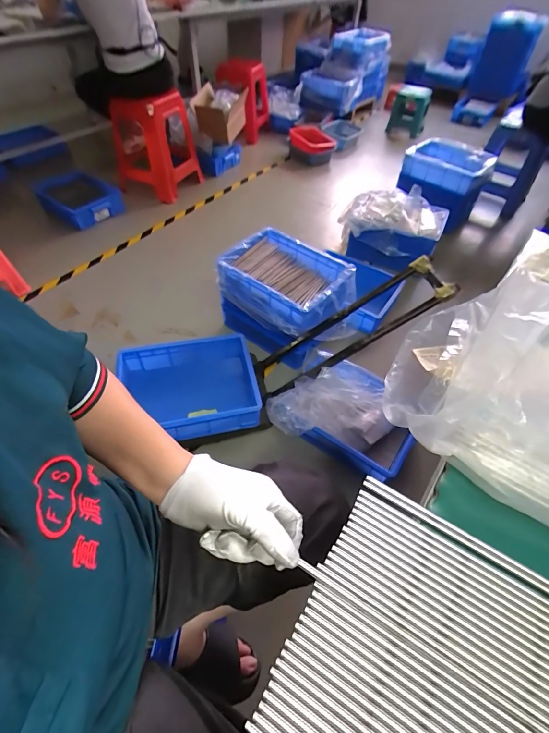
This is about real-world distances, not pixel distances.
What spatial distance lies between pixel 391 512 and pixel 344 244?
1.68m

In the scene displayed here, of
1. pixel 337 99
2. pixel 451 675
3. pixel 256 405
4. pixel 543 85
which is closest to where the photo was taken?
pixel 451 675

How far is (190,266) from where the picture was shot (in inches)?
68.16

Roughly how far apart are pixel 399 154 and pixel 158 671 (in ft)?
8.23

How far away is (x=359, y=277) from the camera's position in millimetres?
1650

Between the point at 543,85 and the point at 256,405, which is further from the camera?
the point at 543,85

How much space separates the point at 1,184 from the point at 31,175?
0.28 metres

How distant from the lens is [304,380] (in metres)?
1.06

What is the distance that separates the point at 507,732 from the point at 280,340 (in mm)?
1075

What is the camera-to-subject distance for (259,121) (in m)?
2.08

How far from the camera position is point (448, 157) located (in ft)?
5.65

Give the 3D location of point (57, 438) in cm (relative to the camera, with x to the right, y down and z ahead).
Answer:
(-13.9, 4.6, 22.4)

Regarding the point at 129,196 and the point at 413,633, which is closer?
the point at 413,633

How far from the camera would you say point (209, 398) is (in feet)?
3.79

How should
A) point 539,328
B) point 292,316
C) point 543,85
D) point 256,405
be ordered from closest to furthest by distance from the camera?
point 539,328 → point 256,405 → point 292,316 → point 543,85

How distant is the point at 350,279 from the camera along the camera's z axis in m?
1.21

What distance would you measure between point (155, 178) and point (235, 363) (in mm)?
1191

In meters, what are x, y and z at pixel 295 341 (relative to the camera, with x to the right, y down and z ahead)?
(0.072, -0.087, 1.203)

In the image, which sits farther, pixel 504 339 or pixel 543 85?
pixel 543 85

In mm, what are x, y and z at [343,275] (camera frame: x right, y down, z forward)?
(233, -306, 1175)

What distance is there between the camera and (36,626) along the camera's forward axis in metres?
0.18

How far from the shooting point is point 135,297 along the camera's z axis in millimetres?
1583

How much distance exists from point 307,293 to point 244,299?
226 millimetres
